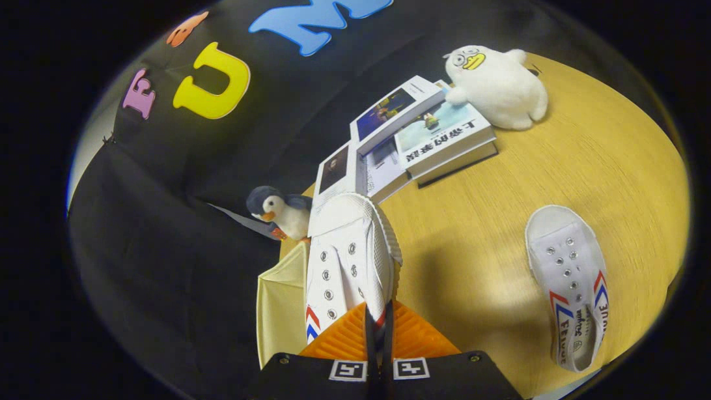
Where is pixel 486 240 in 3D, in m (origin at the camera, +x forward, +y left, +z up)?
(0.256, -0.183, -0.063)

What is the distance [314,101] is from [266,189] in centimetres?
38.5

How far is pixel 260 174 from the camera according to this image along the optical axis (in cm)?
89.4

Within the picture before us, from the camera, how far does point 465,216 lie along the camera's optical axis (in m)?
0.30

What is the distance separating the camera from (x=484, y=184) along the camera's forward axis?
0.30 metres

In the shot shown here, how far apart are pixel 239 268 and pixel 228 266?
0.191 feet

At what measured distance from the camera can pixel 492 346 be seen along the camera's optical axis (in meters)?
0.17

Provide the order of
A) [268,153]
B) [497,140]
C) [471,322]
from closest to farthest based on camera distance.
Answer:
[471,322] < [497,140] < [268,153]

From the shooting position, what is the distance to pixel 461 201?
12.53 inches

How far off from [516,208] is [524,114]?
19.0 cm

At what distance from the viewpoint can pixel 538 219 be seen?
177 mm

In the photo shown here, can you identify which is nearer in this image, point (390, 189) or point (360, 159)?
point (390, 189)

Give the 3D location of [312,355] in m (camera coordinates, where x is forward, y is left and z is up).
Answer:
(0.072, 0.023, -0.081)

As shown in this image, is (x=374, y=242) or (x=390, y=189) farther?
(x=390, y=189)

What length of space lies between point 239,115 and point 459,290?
0.88 metres

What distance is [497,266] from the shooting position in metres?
0.22

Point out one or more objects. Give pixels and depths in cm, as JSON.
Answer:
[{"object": "white plush duck", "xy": [496, 85], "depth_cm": 23.1}, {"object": "white canvas shoe", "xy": [347, 257], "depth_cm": 14.5}, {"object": "pale yellow storage box", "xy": [278, 303], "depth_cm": 35.3}, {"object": "small penguin toy", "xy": [278, 212], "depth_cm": 54.7}, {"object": "wooden table", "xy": [477, 251], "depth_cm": 25.8}]

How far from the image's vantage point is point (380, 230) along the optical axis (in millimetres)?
144
